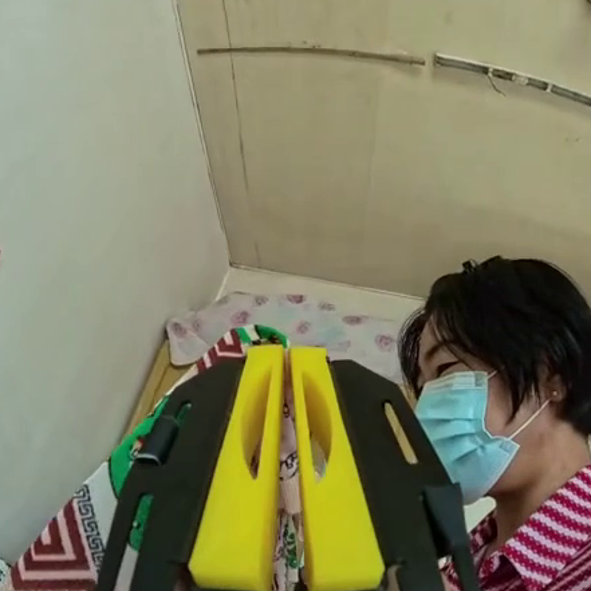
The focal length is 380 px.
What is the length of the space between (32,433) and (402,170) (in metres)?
2.466

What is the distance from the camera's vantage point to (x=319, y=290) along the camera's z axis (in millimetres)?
3286

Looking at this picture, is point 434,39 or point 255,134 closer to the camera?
point 434,39

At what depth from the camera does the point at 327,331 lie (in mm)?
2401

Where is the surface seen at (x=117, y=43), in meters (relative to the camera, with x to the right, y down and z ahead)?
(-0.787, -1.180, 1.425)

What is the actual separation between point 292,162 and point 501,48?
142.0cm

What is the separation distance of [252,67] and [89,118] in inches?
38.10

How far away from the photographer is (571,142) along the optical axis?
169.1 cm

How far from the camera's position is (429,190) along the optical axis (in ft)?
7.565

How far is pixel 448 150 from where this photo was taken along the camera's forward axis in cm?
204.3

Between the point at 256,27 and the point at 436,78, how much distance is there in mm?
953

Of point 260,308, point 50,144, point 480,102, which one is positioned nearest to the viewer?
point 50,144

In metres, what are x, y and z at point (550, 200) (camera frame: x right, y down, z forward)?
(1.556, -0.644, 2.017)

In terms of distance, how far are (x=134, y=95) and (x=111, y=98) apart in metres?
0.182

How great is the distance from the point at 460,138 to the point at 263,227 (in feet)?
5.243

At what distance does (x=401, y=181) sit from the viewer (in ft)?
7.593

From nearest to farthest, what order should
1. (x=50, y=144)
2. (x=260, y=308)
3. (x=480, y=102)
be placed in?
(x=50, y=144) < (x=480, y=102) < (x=260, y=308)

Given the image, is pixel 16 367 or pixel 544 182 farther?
pixel 544 182

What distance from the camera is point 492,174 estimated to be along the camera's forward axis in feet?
6.740

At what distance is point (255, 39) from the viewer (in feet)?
5.952

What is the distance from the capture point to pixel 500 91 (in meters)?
1.658

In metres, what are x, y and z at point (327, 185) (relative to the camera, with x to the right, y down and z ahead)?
(0.214, -0.743, 2.510)
